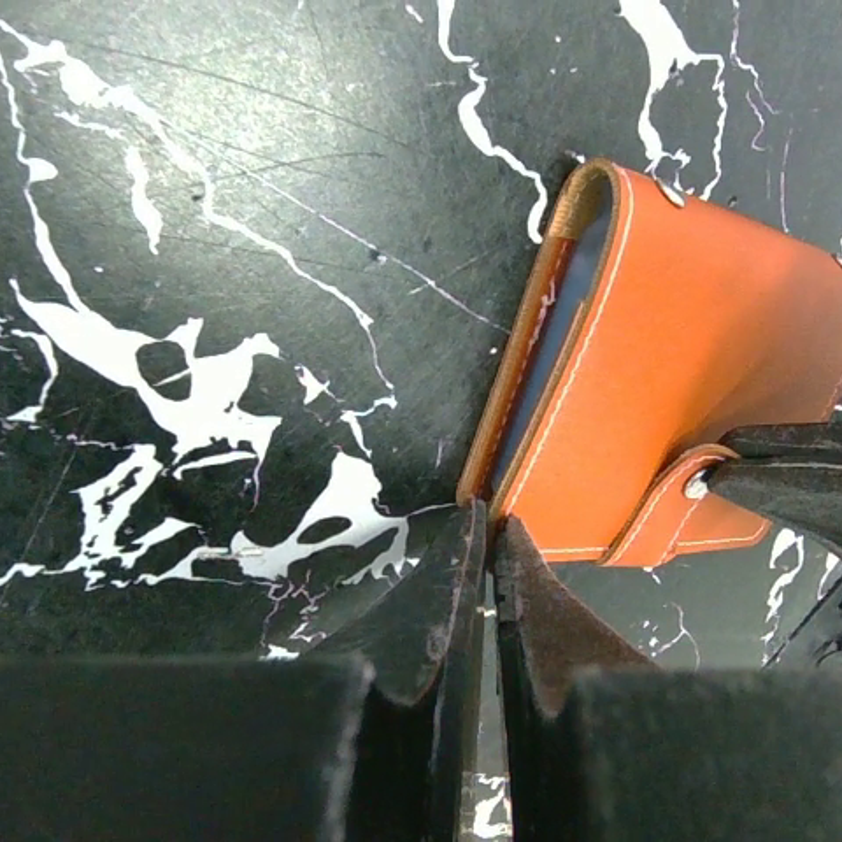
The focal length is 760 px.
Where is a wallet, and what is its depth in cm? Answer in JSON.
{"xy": [690, 325], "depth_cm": 14.8}
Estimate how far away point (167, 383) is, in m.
0.10
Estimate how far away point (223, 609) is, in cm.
12.7
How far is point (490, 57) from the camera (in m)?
0.11
